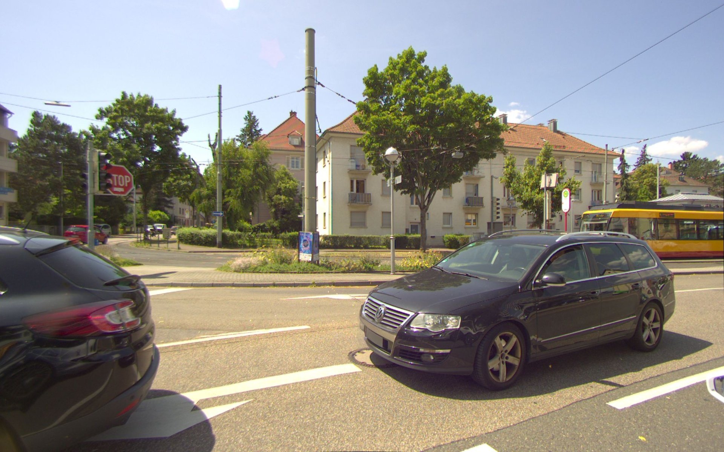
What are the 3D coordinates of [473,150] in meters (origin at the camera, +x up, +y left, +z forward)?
(4.83, -7.02, 23.89)

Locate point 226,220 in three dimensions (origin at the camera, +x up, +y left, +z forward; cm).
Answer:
(74, 1319, 3547)

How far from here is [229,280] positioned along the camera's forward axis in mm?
9357

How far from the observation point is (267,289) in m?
8.73

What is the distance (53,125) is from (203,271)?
160 ft

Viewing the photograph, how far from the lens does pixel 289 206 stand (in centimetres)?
4539

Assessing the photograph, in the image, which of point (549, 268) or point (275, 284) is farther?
point (275, 284)

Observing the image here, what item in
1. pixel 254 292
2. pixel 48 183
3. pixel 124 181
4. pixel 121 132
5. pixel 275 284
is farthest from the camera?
pixel 48 183

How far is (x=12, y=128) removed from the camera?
3573cm

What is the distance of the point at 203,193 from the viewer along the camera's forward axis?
29.1 metres

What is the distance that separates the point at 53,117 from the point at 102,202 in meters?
11.0

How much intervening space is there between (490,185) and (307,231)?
3099cm

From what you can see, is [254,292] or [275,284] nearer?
[254,292]

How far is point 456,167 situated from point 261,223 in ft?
86.1

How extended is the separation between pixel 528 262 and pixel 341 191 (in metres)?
30.0

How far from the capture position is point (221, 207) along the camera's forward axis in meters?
30.5

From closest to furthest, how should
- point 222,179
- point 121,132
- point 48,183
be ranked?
1. point 222,179
2. point 121,132
3. point 48,183

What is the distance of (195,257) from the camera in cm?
1807

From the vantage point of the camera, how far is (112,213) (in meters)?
60.2

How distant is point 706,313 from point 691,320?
3.00ft

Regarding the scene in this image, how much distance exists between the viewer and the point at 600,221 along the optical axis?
22.9m

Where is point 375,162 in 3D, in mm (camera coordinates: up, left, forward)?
(3795, -605, 22199)

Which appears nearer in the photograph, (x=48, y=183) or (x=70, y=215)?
(x=48, y=183)
